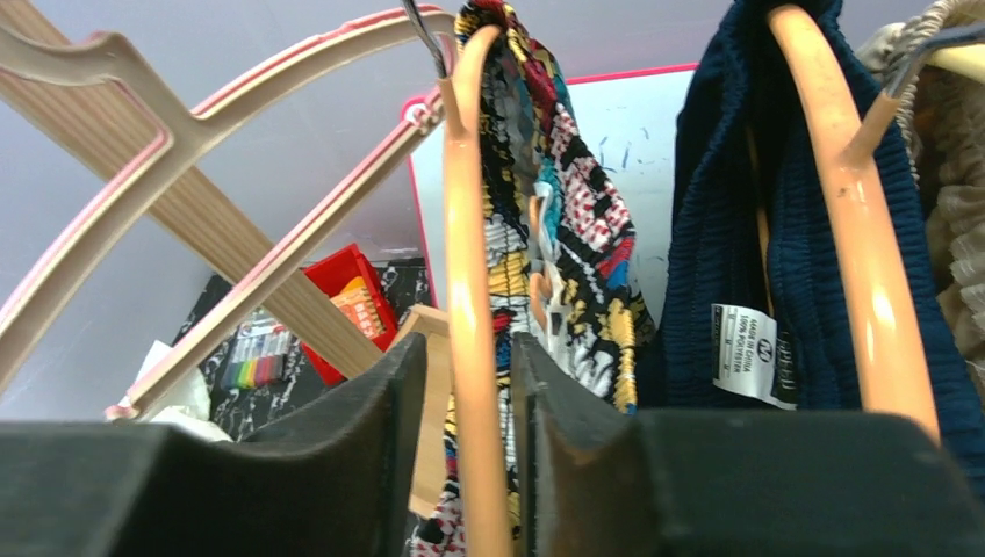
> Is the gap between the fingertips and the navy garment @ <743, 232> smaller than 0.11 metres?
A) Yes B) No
B
